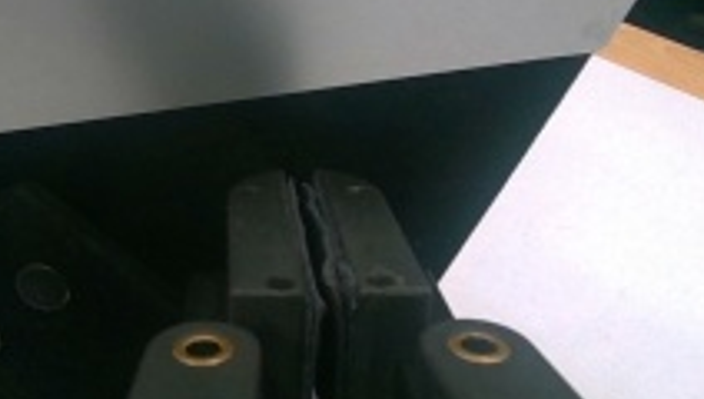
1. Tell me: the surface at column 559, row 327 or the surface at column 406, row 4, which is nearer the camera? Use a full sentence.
Between the surface at column 559, row 327 and the surface at column 406, row 4, the one closer to the camera is the surface at column 406, row 4.
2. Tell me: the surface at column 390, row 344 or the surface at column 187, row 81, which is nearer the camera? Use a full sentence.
Of the two, the surface at column 390, row 344 and the surface at column 187, row 81, the one nearest the camera is the surface at column 390, row 344.
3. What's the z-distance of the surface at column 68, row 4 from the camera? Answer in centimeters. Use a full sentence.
The camera is separated from the surface at column 68, row 4 by 8.6cm.
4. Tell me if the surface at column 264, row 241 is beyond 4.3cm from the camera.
yes
